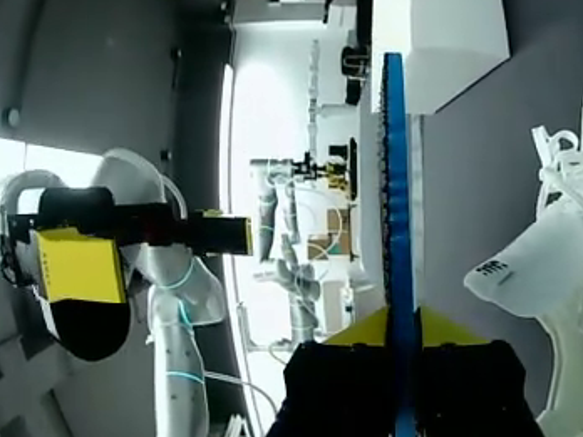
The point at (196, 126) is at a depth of 4.82 m.
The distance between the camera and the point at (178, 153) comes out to 4.89 m.
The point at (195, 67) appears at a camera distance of 4.73 m.
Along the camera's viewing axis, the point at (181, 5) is 4.25 m out.
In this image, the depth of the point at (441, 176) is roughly 0.69 m.
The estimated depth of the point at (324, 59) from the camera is 4.16 m.
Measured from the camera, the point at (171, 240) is 0.23 m away.
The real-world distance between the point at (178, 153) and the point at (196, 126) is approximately 0.46 m.
